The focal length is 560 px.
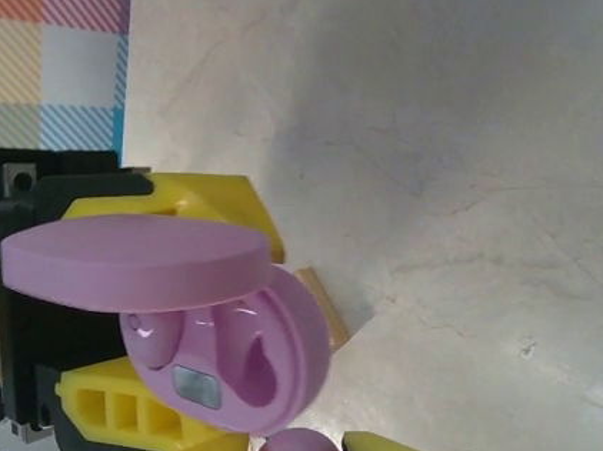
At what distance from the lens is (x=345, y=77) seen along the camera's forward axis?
0.36 meters

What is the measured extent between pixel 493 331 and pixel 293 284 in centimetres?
21.1

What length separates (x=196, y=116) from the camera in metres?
0.51

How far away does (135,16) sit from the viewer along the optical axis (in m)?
0.59

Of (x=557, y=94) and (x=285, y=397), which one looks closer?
(x=285, y=397)

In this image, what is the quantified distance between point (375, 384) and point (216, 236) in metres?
0.29

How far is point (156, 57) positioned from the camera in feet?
1.85

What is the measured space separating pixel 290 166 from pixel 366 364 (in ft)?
0.50

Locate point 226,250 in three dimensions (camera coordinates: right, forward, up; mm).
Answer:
(-13, 93, -4)

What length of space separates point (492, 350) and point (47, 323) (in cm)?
22.1

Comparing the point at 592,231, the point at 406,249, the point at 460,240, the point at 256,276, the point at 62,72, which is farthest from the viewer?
the point at 62,72

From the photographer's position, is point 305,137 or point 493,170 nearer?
point 493,170

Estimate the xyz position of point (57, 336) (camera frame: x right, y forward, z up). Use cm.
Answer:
(-7.7, 17.4, -3.5)

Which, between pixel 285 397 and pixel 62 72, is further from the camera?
pixel 62 72

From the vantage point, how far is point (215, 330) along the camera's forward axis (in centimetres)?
12.0

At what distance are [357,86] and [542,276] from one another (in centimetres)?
16.1

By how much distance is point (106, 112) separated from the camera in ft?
2.25

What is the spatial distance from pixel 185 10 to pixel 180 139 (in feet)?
0.38

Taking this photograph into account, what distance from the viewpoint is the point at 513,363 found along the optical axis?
0.938 feet

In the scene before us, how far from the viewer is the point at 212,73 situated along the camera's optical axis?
48.7 centimetres

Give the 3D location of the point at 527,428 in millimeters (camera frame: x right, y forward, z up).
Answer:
(115, 282, -103)

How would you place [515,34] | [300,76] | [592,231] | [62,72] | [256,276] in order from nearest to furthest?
[256,276] → [592,231] → [515,34] → [300,76] → [62,72]

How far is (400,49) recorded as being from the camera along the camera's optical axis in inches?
12.94
